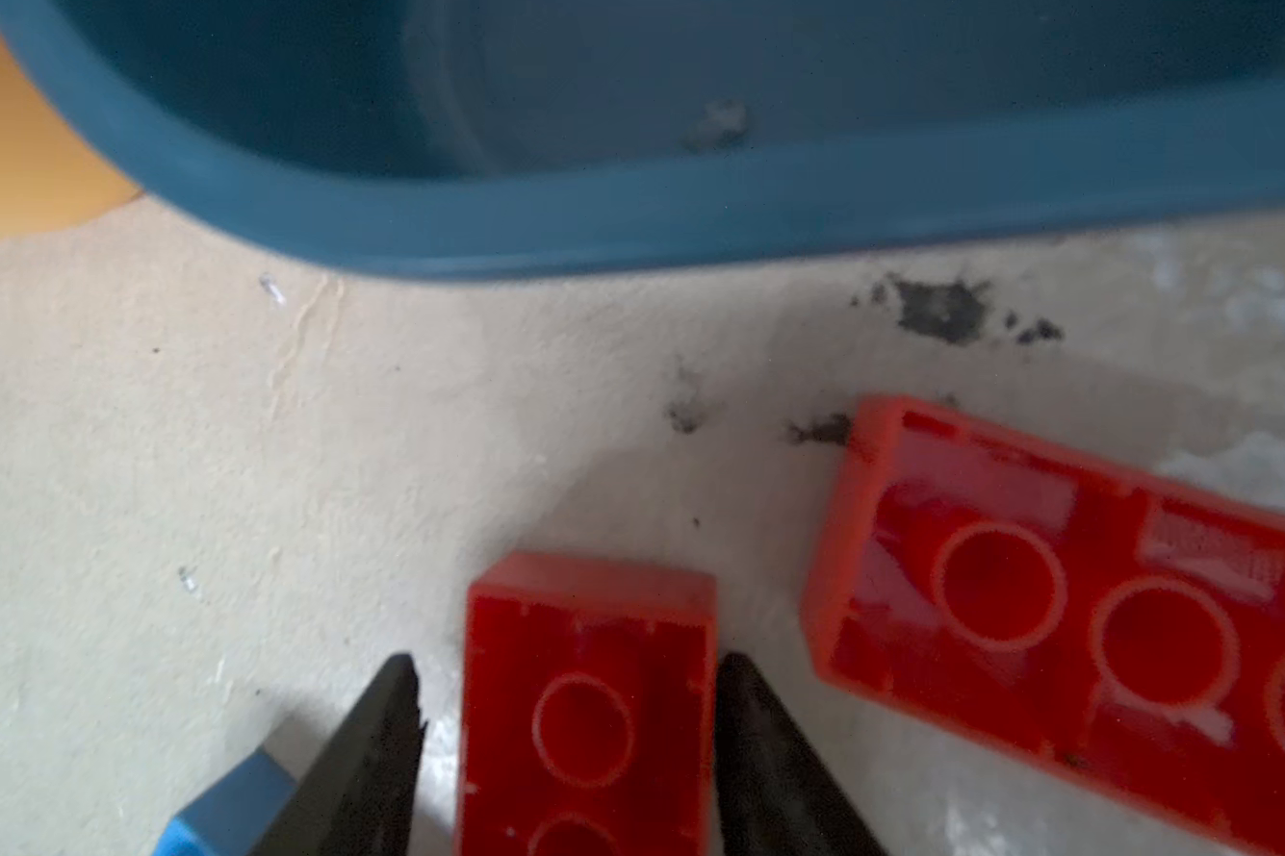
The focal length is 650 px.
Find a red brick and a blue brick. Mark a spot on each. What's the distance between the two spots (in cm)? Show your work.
Red brick: at (582, 808), depth ≈ 8.7 cm
Blue brick: at (215, 850), depth ≈ 9.9 cm
Gap across the image ≈ 5.7 cm
Depth gap = 9.9 - 8.7 = 1.2 cm
Total distance = sqrt(gap across the image^2 + depth gap^2) = sqrt(5.7^2 + 1.2^2) = 5.8 cm
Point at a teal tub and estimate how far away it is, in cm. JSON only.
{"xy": [552, 230], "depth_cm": 3.9}
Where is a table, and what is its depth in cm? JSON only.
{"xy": [55, 470], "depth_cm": 13.2}
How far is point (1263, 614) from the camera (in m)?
0.071
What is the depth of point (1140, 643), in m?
0.074
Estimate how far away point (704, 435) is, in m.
0.102
